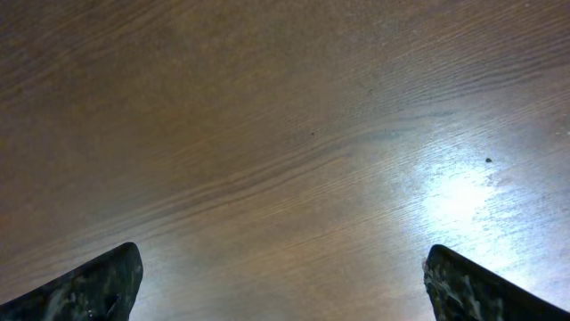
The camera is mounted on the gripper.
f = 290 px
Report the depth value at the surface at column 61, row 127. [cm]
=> around 26.5 cm
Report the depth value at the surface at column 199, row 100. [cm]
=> around 25.5 cm
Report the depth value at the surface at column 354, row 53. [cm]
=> around 24.0 cm
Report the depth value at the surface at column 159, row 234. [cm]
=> around 30.4 cm
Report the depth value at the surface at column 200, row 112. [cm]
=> around 25.9 cm
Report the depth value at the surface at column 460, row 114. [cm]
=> around 25.6 cm
